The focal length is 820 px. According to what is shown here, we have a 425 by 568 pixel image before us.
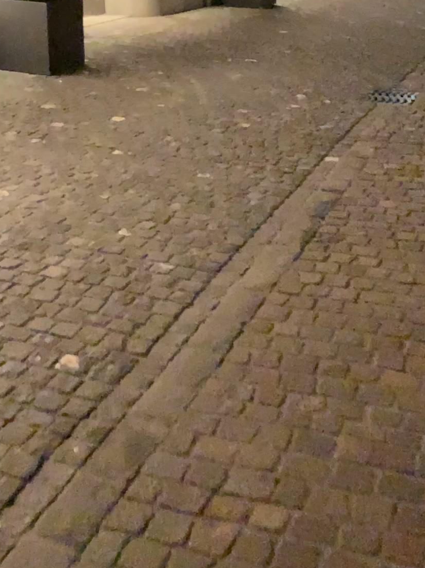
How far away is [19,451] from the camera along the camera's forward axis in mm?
2196

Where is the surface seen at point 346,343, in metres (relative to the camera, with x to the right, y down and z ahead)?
(0.44, 0.20, 2.75)

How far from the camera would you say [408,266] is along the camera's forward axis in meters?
3.35

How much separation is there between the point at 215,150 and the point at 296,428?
285 cm

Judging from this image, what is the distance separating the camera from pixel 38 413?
2365 millimetres

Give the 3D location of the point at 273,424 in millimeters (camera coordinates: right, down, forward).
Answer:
(170, 393, 2323)

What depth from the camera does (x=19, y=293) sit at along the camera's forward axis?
3.06m

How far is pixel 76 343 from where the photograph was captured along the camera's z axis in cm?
274

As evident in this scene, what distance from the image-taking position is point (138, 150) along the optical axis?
4.81m

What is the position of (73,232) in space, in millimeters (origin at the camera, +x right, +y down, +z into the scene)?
(-622, -232, 3641)

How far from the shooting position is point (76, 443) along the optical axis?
2.24m

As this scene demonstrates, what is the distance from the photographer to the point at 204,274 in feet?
10.8

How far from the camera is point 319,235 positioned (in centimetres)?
367
